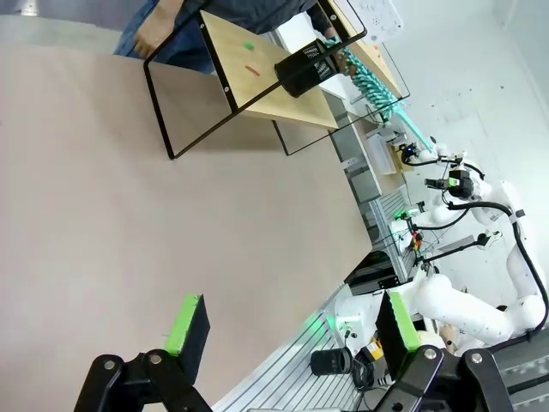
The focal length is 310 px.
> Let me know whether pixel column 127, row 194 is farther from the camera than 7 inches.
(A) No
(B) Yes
B
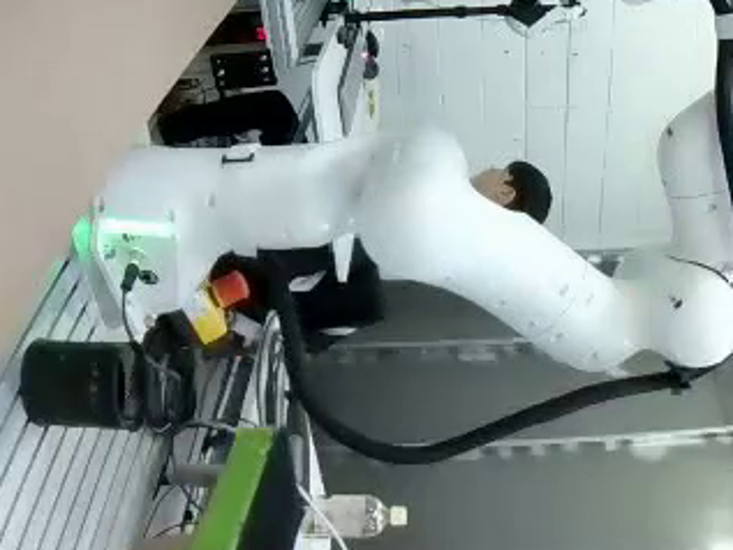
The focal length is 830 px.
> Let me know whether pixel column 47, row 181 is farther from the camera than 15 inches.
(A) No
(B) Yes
B
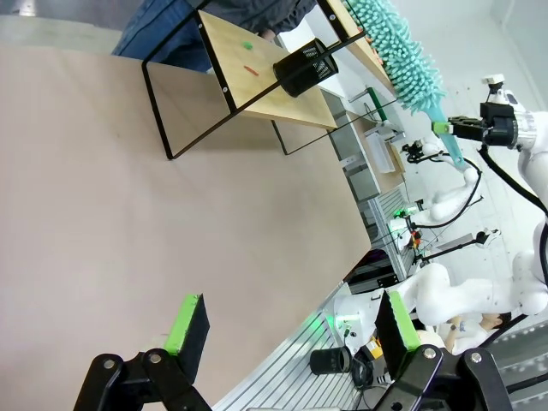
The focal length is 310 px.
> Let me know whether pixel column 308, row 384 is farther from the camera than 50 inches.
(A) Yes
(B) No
B
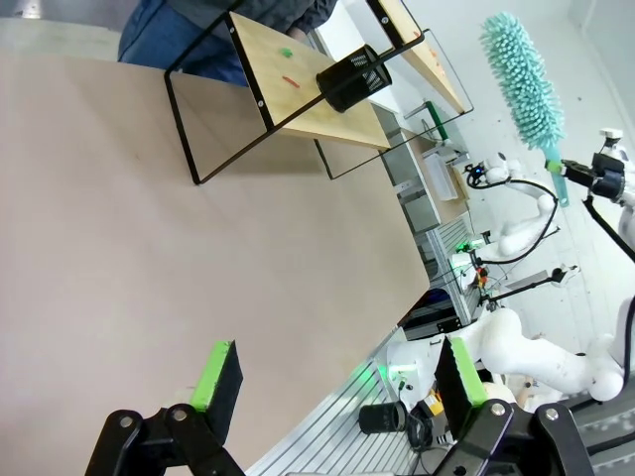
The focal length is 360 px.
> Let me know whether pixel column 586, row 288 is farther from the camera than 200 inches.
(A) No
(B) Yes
A
